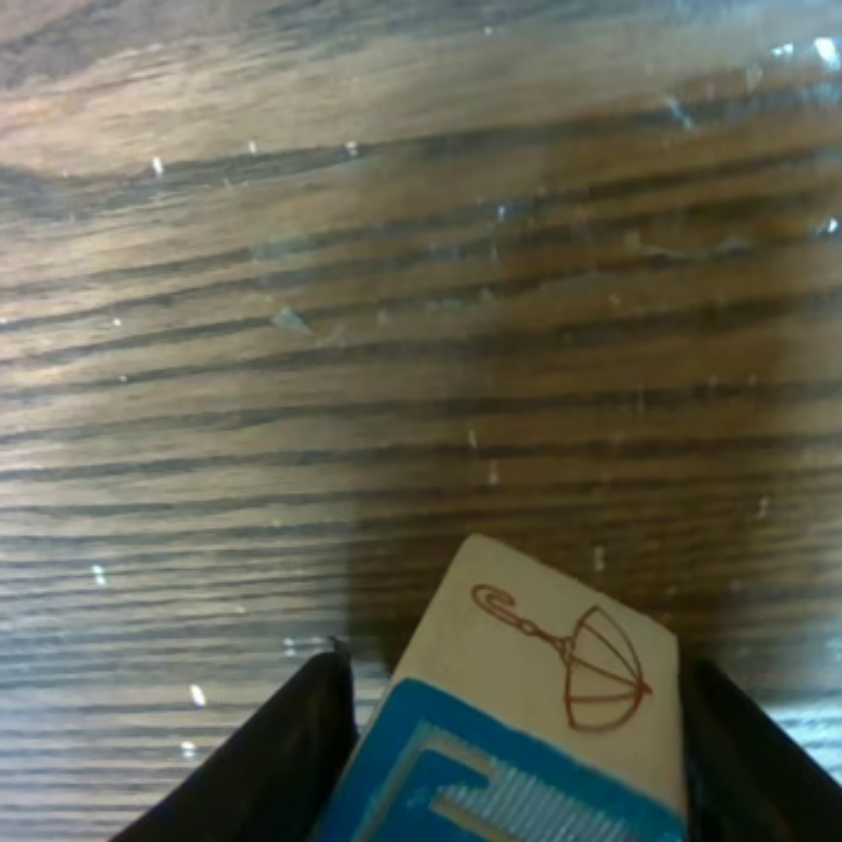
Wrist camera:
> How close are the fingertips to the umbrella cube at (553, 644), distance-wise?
Approximately 0.014 m.
